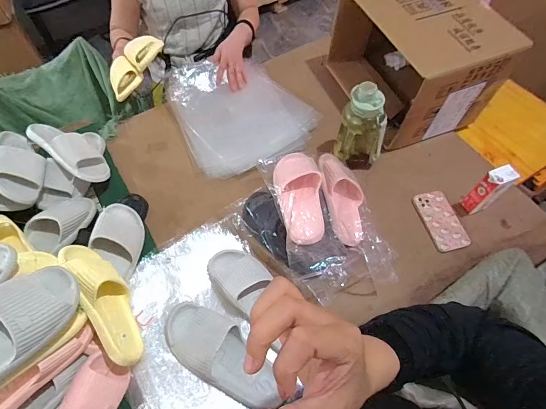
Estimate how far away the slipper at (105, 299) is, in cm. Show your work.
Edges: (71, 245), (133, 366)
Actual size across the line of sight ≈ 26.8 cm
Apparent size = √((133 − 71)² + (366 − 245)²) = 136 px
Focal length ≈ 320 px
Depth = focal length × actual size ÷ apparent size = 320 × 26.8 ÷ 136 = 63.1 cm
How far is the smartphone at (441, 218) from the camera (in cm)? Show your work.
Edges: (424, 193), (456, 250)
Actual size across the line of sight ≈ 16.5 cm
Apparent size = √((456 − 424)² + (250 − 193)²) = 65 px
Depth = focal length × actual size ÷ apparent size = 320 × 16.5 ÷ 65 = 81.2 cm
